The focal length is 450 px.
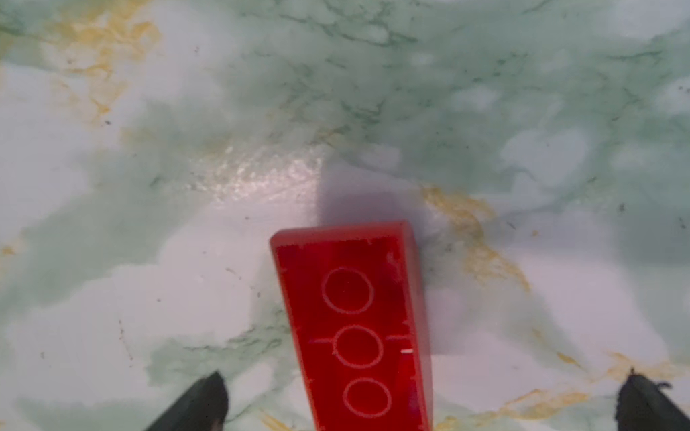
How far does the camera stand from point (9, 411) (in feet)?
0.66

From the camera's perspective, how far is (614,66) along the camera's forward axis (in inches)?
3.76

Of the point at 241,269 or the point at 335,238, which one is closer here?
the point at 335,238

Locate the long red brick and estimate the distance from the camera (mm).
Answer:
(353, 336), 121 mm

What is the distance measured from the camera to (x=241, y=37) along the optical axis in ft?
0.37

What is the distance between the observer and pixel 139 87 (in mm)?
127

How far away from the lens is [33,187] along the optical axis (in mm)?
150

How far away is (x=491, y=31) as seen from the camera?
0.10m

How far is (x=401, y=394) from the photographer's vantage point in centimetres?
12.5

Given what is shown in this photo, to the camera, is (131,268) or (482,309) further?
(131,268)

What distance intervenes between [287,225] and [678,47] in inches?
4.32

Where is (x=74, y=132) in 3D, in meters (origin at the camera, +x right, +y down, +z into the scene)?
(-0.075, -0.023, 0.138)

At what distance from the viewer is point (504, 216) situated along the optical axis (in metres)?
0.12

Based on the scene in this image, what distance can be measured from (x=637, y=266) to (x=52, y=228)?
17.3 cm

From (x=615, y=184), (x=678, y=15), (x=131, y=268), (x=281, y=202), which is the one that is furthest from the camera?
(x=131, y=268)

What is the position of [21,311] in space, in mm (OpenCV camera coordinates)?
(-105, 28, 175)

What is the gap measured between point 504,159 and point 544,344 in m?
0.06
